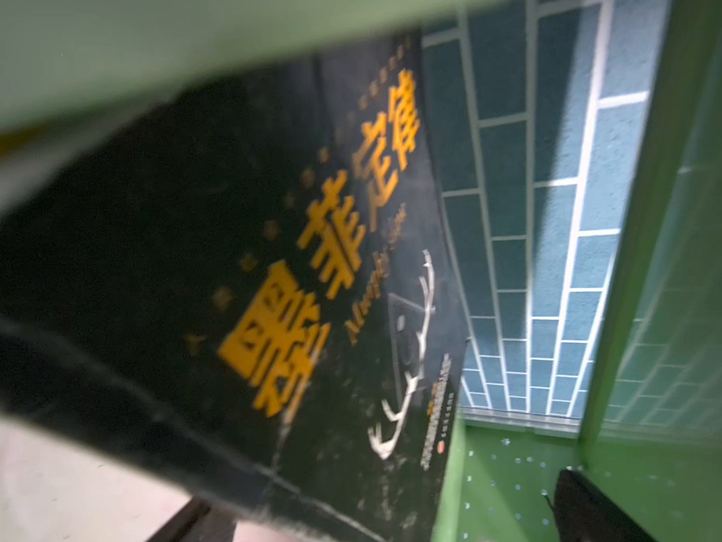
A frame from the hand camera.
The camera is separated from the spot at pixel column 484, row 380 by 671 mm.
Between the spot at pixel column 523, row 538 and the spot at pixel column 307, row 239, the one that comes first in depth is the spot at pixel column 307, row 239.
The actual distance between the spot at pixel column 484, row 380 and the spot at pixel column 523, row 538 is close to 309 mm.
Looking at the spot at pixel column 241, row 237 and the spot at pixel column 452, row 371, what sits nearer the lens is the spot at pixel column 241, row 237.
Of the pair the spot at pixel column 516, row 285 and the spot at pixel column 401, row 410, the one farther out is the spot at pixel column 516, row 285.
